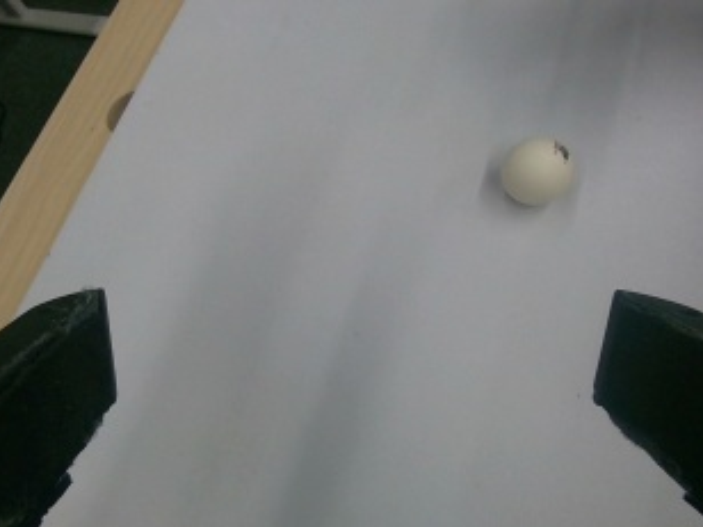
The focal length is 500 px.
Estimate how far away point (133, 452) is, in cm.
31.5
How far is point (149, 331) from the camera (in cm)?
34.3
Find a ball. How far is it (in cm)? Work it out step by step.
Location: (537, 172)
Opposite edges: (517, 145), (554, 200)
Apparent size = √((554 - 517)² + (200 - 145)²) = 66 px
True size ≈ 3.9 cm
Depth = focal length · true size / apparent size = 500 · 3.9 / 66 = 29.5 cm
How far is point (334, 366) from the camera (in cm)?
30.7
